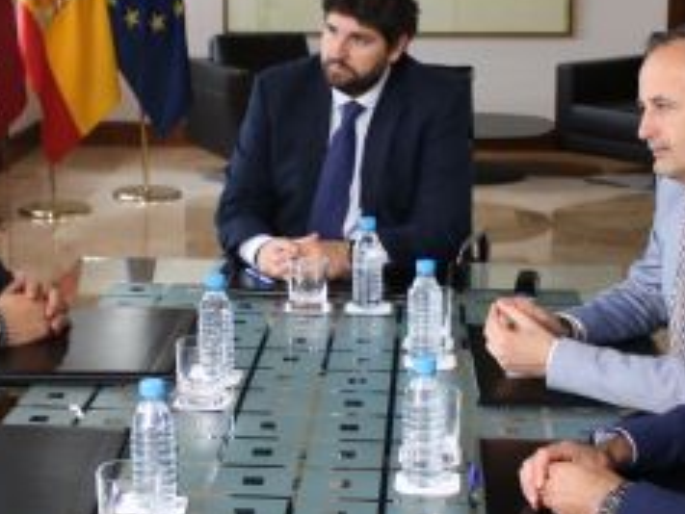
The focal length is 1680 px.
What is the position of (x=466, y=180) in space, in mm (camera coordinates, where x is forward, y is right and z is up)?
(4079, 298, 184)

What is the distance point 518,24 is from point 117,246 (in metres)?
3.34

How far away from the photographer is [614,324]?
10.4 feet

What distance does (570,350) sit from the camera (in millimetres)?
2692

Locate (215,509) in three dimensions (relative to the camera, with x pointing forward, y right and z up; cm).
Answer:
(215, -16, -33)

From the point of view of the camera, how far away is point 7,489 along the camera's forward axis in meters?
2.19

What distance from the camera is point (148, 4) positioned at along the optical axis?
8.16 m

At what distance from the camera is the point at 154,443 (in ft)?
6.91

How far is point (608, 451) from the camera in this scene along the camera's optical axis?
2280 millimetres

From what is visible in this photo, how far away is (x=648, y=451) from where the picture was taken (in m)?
2.33

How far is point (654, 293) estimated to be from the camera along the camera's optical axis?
3.19 meters

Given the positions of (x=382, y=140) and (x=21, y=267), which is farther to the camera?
(x=21, y=267)

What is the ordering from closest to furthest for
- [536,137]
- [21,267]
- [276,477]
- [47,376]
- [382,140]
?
[276,477] → [47,376] → [382,140] → [21,267] → [536,137]

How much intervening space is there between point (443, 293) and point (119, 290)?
680mm

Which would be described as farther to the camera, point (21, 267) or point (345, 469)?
point (21, 267)

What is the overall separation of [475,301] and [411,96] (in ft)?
2.98

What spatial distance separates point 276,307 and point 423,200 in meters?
0.90

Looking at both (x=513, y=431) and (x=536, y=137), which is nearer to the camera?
(x=513, y=431)

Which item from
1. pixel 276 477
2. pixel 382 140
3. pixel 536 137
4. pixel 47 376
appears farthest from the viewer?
pixel 536 137

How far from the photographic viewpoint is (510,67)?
9.90 metres

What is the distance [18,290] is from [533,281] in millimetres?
1028

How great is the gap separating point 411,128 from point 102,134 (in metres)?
6.17

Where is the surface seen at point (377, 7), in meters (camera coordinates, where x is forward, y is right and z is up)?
(3.99, 0.08, 0.59)
